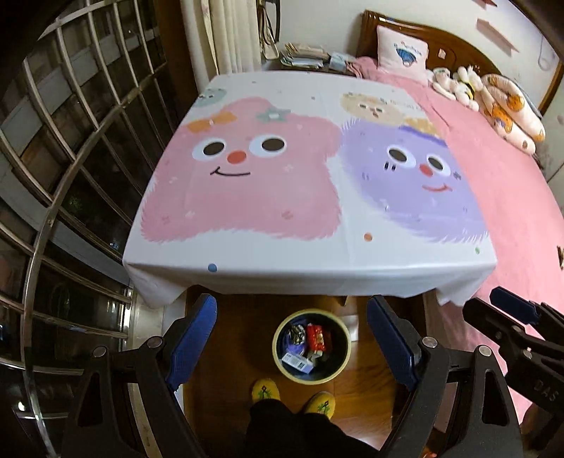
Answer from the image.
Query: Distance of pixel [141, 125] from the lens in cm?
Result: 56.0
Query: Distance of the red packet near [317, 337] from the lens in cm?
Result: 63.5
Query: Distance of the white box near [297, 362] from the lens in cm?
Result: 60.6
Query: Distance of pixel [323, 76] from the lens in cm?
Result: 54.5
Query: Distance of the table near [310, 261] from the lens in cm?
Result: 28.7
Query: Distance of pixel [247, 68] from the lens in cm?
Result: 77.9
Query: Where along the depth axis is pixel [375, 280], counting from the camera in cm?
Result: 30.8
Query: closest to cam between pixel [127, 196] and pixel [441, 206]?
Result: pixel [441, 206]
